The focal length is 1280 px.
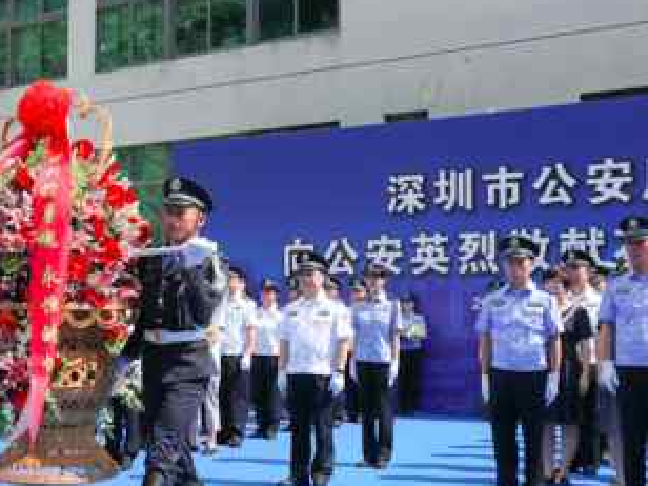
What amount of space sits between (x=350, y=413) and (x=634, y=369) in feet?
24.3

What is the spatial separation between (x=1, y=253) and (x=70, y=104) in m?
0.89

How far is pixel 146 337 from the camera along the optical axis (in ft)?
21.3

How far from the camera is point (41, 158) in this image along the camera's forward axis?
6484 millimetres

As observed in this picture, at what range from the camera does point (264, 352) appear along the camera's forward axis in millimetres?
13596

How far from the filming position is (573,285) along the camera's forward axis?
10204mm

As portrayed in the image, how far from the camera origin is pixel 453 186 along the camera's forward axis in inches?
601

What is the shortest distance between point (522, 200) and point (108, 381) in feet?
29.4

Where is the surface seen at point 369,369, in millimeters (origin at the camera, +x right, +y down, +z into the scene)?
(380, 1071, 10947)

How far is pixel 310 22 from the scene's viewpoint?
727 inches

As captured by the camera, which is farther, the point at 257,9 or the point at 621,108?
the point at 257,9

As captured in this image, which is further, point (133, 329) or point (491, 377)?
point (491, 377)

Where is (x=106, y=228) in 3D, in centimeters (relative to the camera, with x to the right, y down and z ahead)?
(-110, -7, 640)

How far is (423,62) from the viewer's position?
56.2 feet

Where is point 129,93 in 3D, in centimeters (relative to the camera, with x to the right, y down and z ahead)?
(-318, -244, 2065)

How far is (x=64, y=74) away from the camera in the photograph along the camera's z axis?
71.4 feet

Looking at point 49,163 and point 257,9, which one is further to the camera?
point 257,9

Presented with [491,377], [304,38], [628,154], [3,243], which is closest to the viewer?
[3,243]

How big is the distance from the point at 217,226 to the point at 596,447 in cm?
802

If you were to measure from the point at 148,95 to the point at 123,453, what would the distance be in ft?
34.8

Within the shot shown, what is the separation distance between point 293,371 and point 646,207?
5541 mm

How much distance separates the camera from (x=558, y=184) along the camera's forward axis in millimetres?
14439

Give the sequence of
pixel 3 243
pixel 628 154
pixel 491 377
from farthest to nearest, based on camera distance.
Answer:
pixel 628 154 > pixel 491 377 > pixel 3 243
